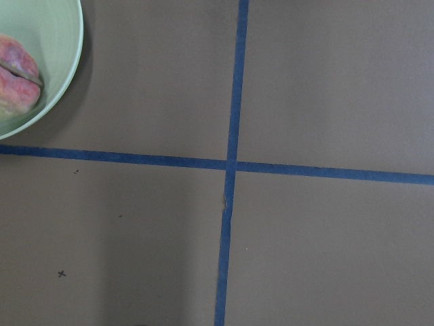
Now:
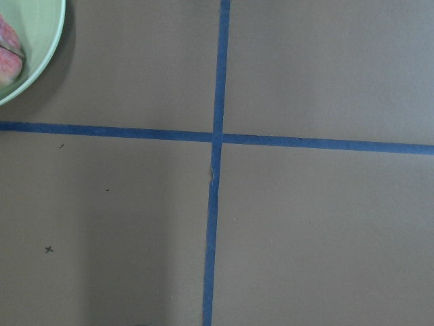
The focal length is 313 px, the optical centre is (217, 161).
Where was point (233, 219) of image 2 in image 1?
[246, 248]
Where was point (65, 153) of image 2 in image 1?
[80, 178]
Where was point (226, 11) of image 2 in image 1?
[242, 38]
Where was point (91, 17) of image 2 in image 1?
[108, 45]
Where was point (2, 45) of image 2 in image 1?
[21, 75]
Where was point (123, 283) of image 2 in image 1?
[134, 310]
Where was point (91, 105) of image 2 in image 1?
[106, 131]
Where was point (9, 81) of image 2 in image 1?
[27, 109]
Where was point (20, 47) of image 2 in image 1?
[39, 75]
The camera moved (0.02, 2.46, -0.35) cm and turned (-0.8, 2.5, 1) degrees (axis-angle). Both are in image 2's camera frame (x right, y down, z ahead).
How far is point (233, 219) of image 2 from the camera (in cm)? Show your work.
Match in image 1: (246, 248)
Lens distortion: small
Corrected for the turn = (246, 248) rotated by (0.8, -2.5, -1) degrees = (234, 243)
Shift in y = 243 − 219 = 24 px
Pixels from centre = 243 − 161 = 82 px
Depth = (focal length × move down − pixels from centre × move ahead) / shift = (313 × 2.46 − 82 × (-0.35)) / 24 = (769.98 − (-28.7)) / 24 = 798.68 / 24 = 33.3 cm
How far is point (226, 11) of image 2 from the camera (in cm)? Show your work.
Match in image 1: (242, 38)
Lens distortion: small
Corrected for the turn = (242, 38) rotated by (0.8, -2.5, -1) degrees = (226, 33)
Shift in y = 33 − 11 = 22 px
Pixels from centre = 33 − 161 = -128 px
Depth = (focal length × move down − pixels from centre × move ahead) / shift = (313 × 2.46 − (-128) × (-0.35)) / 22 = (769.98 − 44.8) / 22 = 725.18 / 22 = 33.0 cm
